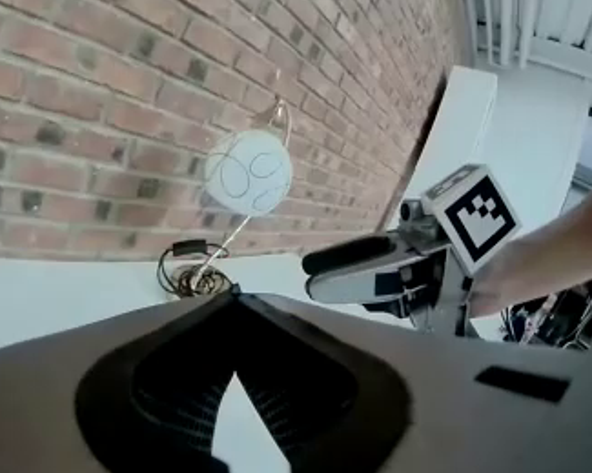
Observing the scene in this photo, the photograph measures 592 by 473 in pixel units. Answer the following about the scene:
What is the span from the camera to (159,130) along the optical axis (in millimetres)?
399

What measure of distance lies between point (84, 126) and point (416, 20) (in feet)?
4.16

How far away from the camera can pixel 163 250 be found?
0.56 m

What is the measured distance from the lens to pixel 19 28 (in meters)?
0.16

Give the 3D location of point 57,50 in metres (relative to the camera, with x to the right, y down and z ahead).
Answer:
(-0.305, -0.228, 0.212)

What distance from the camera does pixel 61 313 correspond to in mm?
317

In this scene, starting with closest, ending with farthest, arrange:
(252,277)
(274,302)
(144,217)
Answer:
(274,302) → (144,217) → (252,277)

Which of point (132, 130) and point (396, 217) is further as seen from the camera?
point (396, 217)

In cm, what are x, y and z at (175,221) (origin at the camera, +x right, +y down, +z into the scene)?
(-24.8, -2.5, 54.1)

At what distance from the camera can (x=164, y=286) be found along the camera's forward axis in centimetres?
51.0

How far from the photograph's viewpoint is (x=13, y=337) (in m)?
0.24

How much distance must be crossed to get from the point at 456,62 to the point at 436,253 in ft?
7.14

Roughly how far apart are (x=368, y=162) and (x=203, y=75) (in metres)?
0.89

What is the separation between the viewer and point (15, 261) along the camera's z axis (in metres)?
0.32

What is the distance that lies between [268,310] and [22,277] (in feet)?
1.48

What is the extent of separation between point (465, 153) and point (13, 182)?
5.945 ft

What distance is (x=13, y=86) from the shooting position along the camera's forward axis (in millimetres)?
196

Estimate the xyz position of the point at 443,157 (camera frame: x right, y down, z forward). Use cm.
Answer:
(84.8, -40.3, 147.9)

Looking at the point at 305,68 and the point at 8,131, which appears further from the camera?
the point at 305,68

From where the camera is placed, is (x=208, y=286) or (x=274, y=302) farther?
(x=208, y=286)

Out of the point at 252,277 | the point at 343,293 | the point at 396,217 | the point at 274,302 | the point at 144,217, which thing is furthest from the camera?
the point at 396,217

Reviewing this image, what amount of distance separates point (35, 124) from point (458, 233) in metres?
0.50

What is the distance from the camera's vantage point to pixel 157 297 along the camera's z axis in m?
0.48
